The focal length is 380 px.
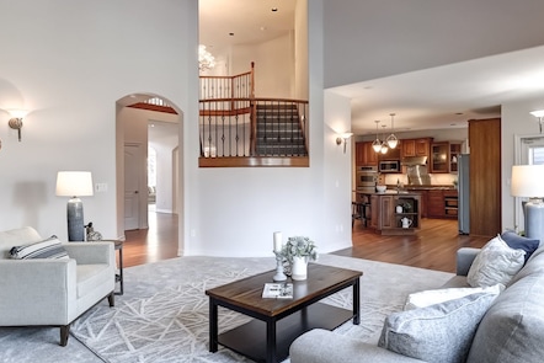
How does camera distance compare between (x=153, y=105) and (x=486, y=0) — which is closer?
(x=486, y=0)

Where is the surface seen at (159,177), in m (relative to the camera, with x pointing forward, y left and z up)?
(13.22, 3.90, 0.13)

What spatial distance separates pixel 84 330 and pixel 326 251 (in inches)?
153

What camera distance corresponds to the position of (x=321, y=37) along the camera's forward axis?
6137 mm

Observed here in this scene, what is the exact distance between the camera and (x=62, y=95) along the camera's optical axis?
466 cm

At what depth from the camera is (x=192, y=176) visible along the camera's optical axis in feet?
19.3

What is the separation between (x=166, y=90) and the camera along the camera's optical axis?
5667mm

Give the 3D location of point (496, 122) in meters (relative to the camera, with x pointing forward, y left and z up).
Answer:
(7.36, -4.35, 1.14)

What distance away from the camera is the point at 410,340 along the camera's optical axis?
4.44 ft

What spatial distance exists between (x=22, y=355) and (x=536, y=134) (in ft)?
25.6

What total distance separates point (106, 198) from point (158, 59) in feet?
7.02

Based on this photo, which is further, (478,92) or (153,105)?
(153,105)

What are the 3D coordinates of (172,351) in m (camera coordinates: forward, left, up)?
(2.72, 0.70, -1.20)

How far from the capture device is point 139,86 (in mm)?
5383

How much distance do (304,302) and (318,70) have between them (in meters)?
4.38

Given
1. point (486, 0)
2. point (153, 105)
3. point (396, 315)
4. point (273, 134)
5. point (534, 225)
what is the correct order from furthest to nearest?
point (153, 105)
point (273, 134)
point (486, 0)
point (534, 225)
point (396, 315)

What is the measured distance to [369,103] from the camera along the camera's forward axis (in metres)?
7.22

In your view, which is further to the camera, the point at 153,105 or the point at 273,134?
the point at 153,105

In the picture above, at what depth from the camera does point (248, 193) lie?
5.86 meters

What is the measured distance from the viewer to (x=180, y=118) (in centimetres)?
597

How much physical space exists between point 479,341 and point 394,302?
8.35 feet

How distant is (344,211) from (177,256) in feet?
9.42

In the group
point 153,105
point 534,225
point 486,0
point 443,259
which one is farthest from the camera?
point 153,105
